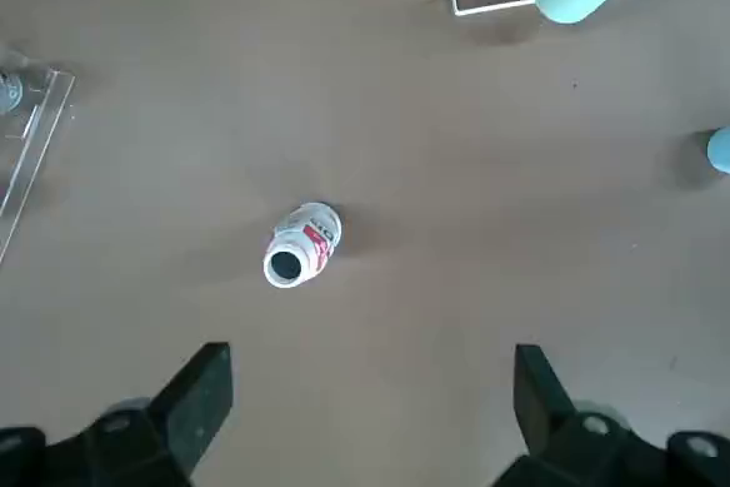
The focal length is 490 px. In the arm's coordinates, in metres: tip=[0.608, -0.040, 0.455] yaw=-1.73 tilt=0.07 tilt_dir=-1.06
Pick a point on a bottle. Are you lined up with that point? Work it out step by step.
Bottle: at (299, 244)
Going straight down, the gripper lands at: (381, 204)
Offset right in the picture ≈ -0.073 m
Offset up in the picture ≈ -0.018 m
Picture right, in the arm's axes = (cos(yaw), sin(yaw)) = (cos(-1.73), sin(-1.73)) = (-0.159, -0.987)
Picture up, in the arm's axes = (-sin(yaw), cos(yaw)) = (0.987, -0.159)
Move = offset right · picture right + offset up · picture up = -0.073 · (-0.159, -0.987) + (-0.018) · (0.987, -0.159) = (-0.006, 0.075) m
Target = tip + move = (0.608, -0.040) + (-0.006, 0.075) = (0.602, 0.035) m
Length of the move = √((-0.006)² + 0.075²) = 0.075 m
Lined up (within 0.02 m)? 0.075 ≥ 0.02, so no
